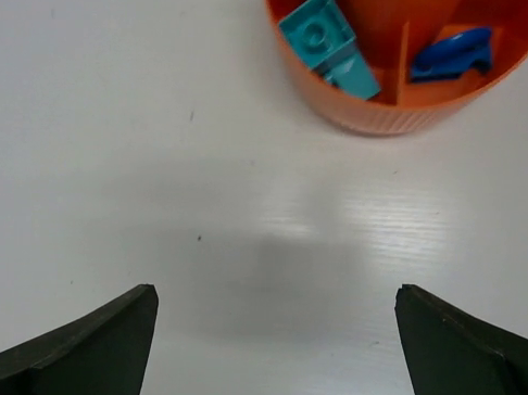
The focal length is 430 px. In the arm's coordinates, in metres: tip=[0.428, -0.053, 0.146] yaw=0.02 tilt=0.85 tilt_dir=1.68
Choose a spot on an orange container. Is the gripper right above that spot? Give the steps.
Orange container: pixel (401, 10)
Spot straight below the gripper: (300, 261)
Gap right in the image ≈ 0.055 m
Gap up in the image ≈ 0.125 m
Image right, in the arm's axes = (cos(yaw), sin(yaw)) = (cos(0.02), sin(0.02)) = (1.000, 0.020)
Image up, in the arm's axes = (-sin(yaw), cos(yaw)) = (-0.020, 1.000)
Move = gap right × image right + gap up × image up = 0.055 × (1.000, 0.020) + 0.125 × (-0.020, 1.000) = (0.052, 0.126) m
Target = tip + move = (0.428, -0.053) + (0.052, 0.126) = (0.480, 0.073) m
Length of the move = √(0.052² + 0.126²) = 0.136 m
Lined up (within 0.02 m)? 0.136 ≥ 0.02, so no
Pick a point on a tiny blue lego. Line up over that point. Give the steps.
Tiny blue lego: pixel (452, 56)
Spot straight below the gripper: (300, 261)
Gap right in the image ≈ 0.094 m
Gap up in the image ≈ 0.124 m
Image right, in the arm's axes = (cos(yaw), sin(yaw)) = (cos(0.02), sin(0.02)) = (1.000, 0.020)
Image up, in the arm's axes = (-sin(yaw), cos(yaw)) = (-0.020, 1.000)
Move = gap right × image right + gap up × image up = 0.094 × (1.000, 0.020) + 0.124 × (-0.020, 1.000) = (0.092, 0.126) m
Target = tip + move = (0.428, -0.053) + (0.092, 0.126) = (0.520, 0.073) m
Length of the move = √(0.092² + 0.126²) = 0.156 m
Lined up before moving (within 0.02 m)? 0.156 ≥ 0.02, so no
